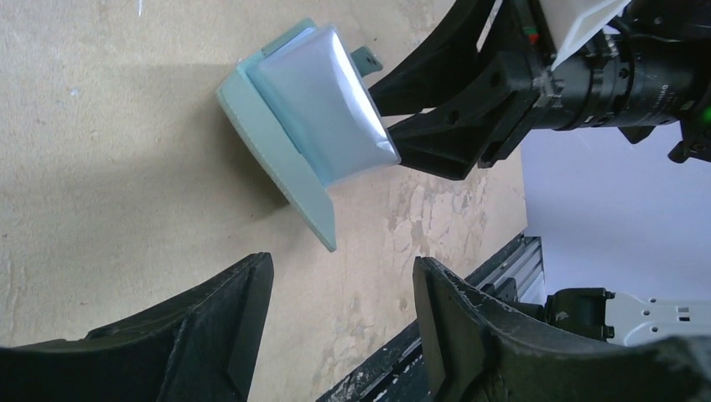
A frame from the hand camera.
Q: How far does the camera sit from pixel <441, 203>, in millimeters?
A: 426 millimeters
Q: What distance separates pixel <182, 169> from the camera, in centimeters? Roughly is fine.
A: 20 centimeters
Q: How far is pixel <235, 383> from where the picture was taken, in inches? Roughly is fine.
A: 4 inches
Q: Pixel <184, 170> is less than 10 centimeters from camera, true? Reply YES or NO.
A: NO
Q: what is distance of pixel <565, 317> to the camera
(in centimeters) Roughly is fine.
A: 43 centimeters
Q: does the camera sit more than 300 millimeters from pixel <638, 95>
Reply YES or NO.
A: NO
